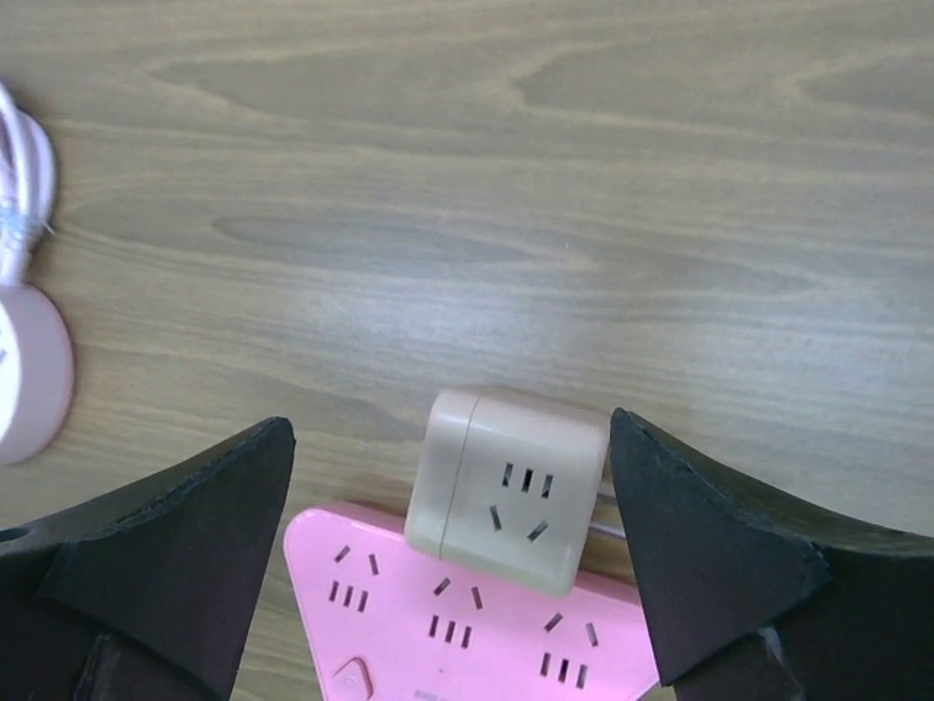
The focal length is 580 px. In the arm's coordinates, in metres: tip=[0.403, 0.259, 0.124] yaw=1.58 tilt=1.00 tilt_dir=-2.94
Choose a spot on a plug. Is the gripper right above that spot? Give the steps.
Plug: pixel (511, 468)
Going straight down, the gripper lands at: (485, 425)
Offset right in the image ≈ 0.009 m
Offset up in the image ≈ -0.013 m
Image right, in the arm's axes = (cos(yaw), sin(yaw)) = (cos(1.58), sin(1.58)) = (-0.009, 1.000)
Image up, in the arm's axes = (-sin(yaw), cos(yaw)) = (-1.000, -0.009)
Move = offset right × image right + offset up × image up = 0.009 × (-0.009, 1.000) + (-0.013) × (-1.000, -0.009) = (0.013, 0.009) m
New position = tip + move = (0.403, 0.259) + (0.013, 0.009) = (0.416, 0.268) m
Length of the move = √(0.013² + 0.009²) = 0.016 m
Lined up (within 0.02 m)? 0.016 < 0.02, so yes
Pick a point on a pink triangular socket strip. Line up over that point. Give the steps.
Pink triangular socket strip: pixel (403, 624)
Going straight down, the gripper lands at: (485, 425)
Offset right in the image ≈ -0.039 m
Offset up in the image ≈ -0.074 m
Image right, in the arm's axes = (cos(yaw), sin(yaw)) = (cos(1.58), sin(1.58)) = (-0.009, 1.000)
Image up, in the arm's axes = (-sin(yaw), cos(yaw)) = (-1.000, -0.009)
Move = offset right × image right + offset up × image up = -0.039 × (-0.009, 1.000) + (-0.074) × (-1.000, -0.009) = (0.074, -0.038) m
New position = tip + move = (0.403, 0.259) + (0.074, -0.038) = (0.477, 0.221) m
Length of the move = √(0.074² + (-0.038)²) = 0.083 m
Lined up before moving (within 0.02 m)? 0.083 ≥ 0.02, so no
